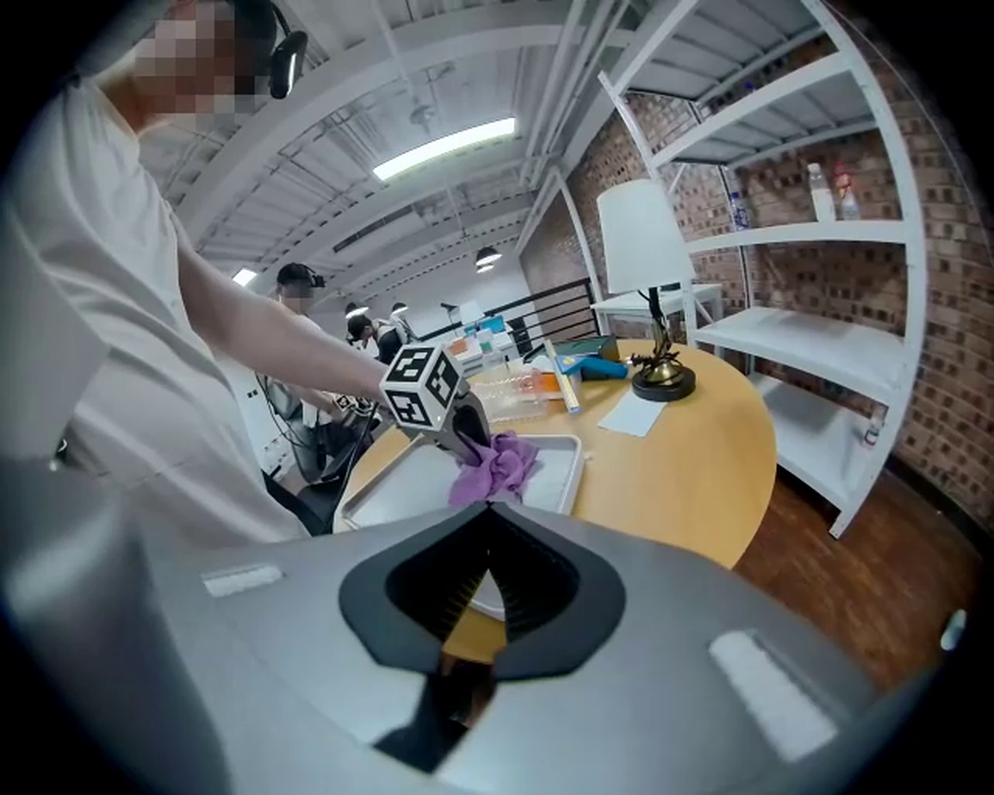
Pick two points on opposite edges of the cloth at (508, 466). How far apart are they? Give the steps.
True size ~ 12.2 cm
Endpoints: (458, 473), (536, 463)
Apparent size = sqrt((536 - 458)**2 + (473 - 463)**2) = 79 px
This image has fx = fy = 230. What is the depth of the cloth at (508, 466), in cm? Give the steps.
Depth = focal length * true size / apparent size = 230 * 12.2 / 79 = 35.5 cm
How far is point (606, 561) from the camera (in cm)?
5.8
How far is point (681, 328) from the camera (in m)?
1.601
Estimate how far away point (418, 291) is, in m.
4.769
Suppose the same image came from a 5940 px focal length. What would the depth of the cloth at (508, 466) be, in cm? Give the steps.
Depth = focal length * true size / apparent size = 5940 * 12.2 / 79 = 917.3 cm
